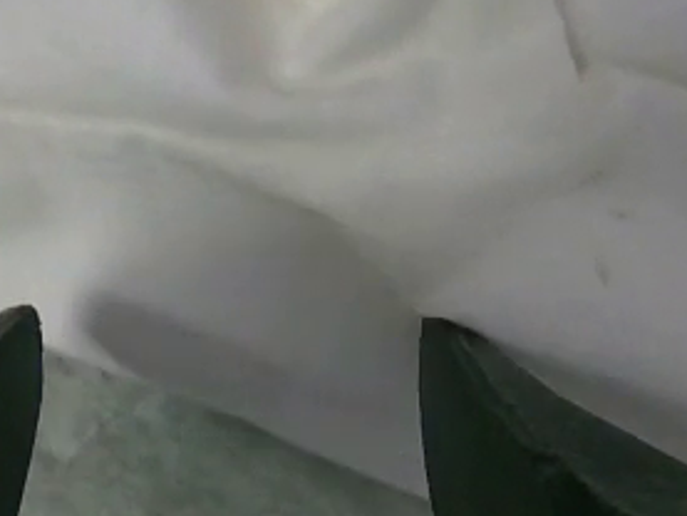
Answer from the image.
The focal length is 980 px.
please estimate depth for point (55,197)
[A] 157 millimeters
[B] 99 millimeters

A

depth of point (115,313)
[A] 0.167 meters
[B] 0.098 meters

A

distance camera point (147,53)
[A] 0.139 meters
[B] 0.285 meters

A

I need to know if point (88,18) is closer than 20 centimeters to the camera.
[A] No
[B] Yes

B

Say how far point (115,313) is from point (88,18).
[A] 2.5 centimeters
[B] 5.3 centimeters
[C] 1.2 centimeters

B

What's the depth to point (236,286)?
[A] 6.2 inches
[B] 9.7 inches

A

